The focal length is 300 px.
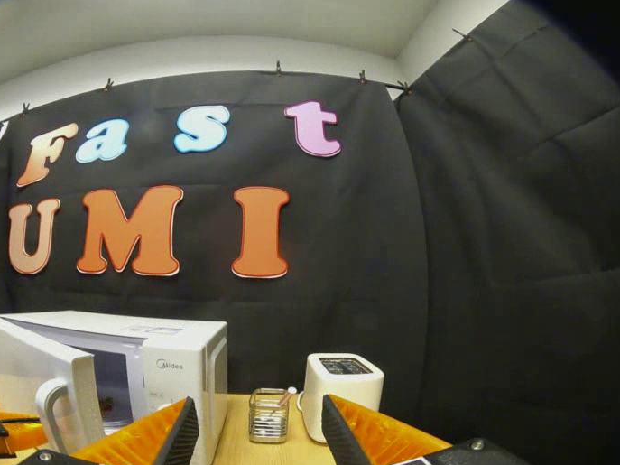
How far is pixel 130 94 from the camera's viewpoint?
891 millimetres

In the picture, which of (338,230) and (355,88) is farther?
(355,88)

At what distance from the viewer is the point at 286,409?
435 mm

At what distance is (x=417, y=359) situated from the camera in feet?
2.549

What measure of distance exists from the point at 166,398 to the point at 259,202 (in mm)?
677

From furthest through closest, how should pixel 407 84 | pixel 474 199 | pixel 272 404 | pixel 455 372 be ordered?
pixel 407 84, pixel 474 199, pixel 455 372, pixel 272 404

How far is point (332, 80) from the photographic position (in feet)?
3.592

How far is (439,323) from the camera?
2.608 ft

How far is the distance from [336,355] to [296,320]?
22.0cm

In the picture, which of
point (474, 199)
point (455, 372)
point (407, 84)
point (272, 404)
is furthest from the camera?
point (407, 84)

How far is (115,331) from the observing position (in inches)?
12.64

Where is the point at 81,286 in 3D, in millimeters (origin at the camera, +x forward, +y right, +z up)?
(685, -714, -172)

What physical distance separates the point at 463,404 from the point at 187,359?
2.517 feet

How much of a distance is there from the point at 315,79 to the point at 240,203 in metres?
0.740

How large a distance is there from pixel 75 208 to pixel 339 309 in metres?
0.948

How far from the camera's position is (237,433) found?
0.420 metres

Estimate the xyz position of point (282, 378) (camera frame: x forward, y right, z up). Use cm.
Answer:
(72.1, -6.2, -46.8)

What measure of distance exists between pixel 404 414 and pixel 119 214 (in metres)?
1.169

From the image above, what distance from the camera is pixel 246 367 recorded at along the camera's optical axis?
71.3cm

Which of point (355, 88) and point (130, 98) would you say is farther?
point (355, 88)

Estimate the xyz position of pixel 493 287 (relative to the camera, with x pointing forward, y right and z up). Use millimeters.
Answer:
(671, 519, -143)

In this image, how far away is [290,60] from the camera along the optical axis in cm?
117.0
